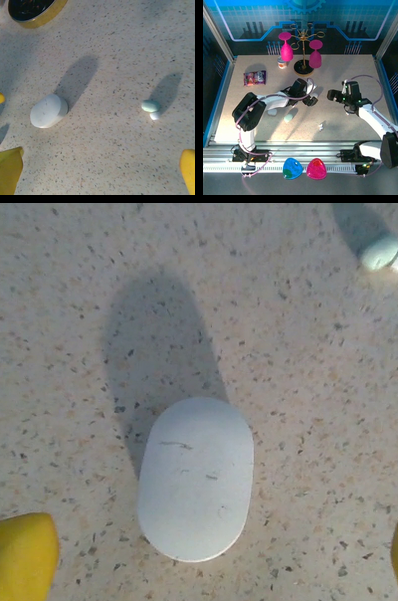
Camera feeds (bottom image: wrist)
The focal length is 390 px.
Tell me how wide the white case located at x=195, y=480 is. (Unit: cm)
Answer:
Something like 4.0 centimeters.
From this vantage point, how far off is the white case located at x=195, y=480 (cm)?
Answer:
I'd estimate 13.5 centimeters.
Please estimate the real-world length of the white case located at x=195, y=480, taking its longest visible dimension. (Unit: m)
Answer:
Looks like 0.058 meters.
